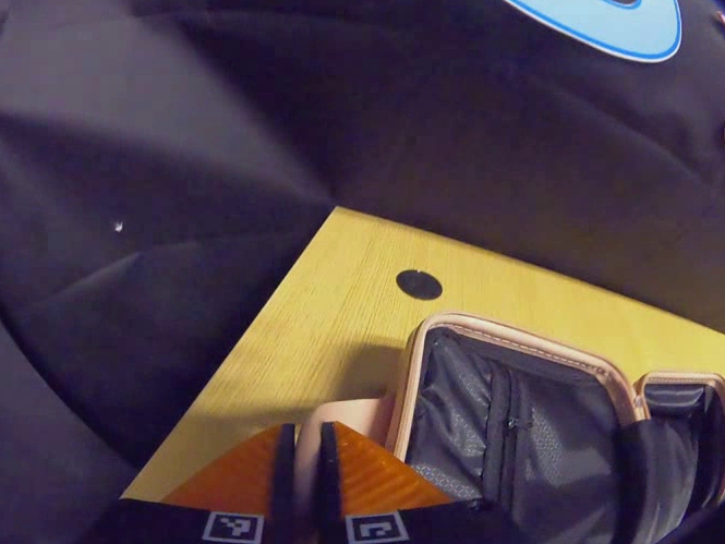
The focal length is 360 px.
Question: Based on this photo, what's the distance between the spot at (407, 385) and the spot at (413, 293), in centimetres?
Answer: 20.3 cm or so.

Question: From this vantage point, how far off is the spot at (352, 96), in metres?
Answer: 0.341 m or so.

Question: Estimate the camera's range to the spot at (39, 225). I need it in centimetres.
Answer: Looks like 25.0 cm.

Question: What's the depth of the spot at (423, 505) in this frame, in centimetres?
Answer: Somewhere near 8.4 cm.

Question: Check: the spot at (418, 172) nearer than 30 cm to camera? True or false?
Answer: false

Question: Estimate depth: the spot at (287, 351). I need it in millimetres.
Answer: 291 mm from the camera.

